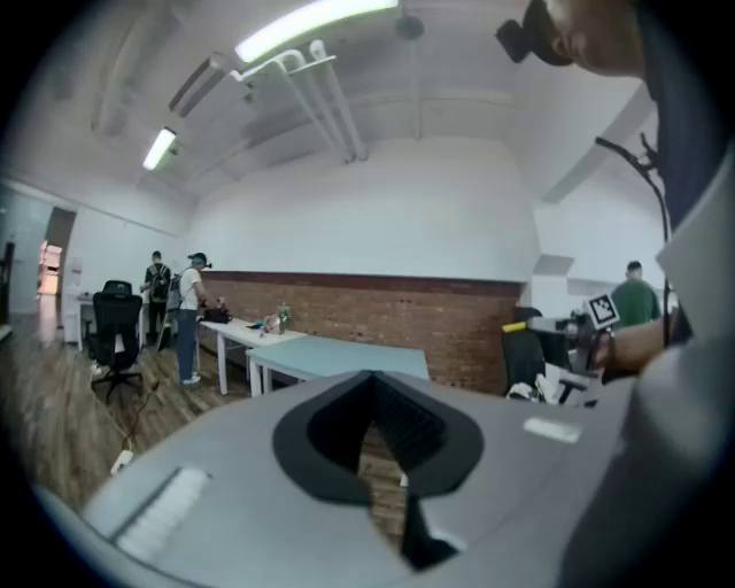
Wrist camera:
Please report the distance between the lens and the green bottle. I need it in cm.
183.7 cm
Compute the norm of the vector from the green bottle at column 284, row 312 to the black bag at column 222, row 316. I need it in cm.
89.0 cm
